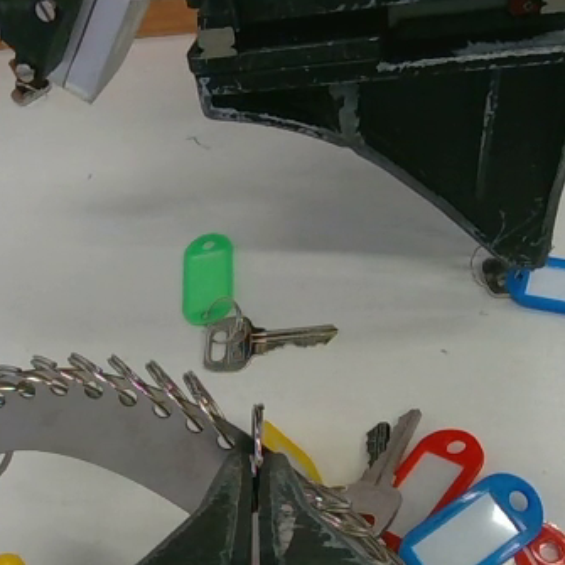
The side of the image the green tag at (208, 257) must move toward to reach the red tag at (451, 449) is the right.
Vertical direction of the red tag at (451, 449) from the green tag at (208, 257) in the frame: down
